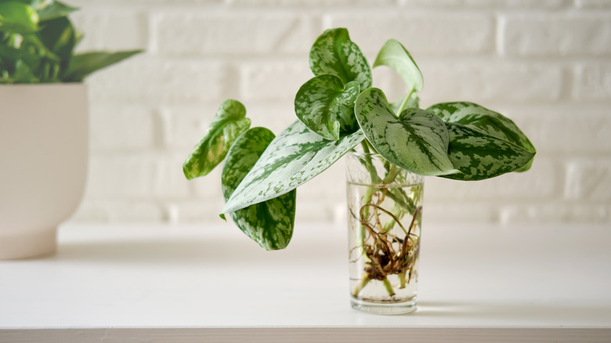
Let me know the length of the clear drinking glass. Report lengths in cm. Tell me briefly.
Estimated 13.8 centimeters.
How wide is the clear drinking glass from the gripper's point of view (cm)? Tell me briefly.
Roughly 6.3 centimeters.
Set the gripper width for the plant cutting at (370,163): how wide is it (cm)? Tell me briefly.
Somewhere near 29.2 centimeters.
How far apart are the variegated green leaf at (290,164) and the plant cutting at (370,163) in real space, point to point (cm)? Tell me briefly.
The distance is about 9.8 centimeters.
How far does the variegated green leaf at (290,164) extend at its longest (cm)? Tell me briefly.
Probably 12.6 centimeters.
